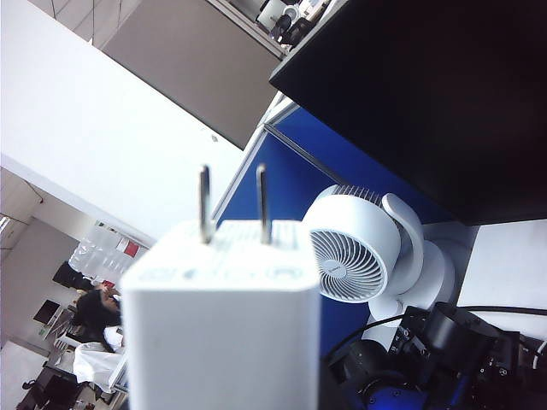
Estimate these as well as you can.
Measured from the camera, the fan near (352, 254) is 0.7 m away.
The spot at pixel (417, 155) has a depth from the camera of 0.5 m.
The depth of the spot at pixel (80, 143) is 1.7 m.
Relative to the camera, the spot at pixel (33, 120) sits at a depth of 1.7 m.
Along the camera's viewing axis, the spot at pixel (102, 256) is 2.0 m out.
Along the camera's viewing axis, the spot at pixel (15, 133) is 1.6 m out.
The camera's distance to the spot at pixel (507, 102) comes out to 0.3 m.
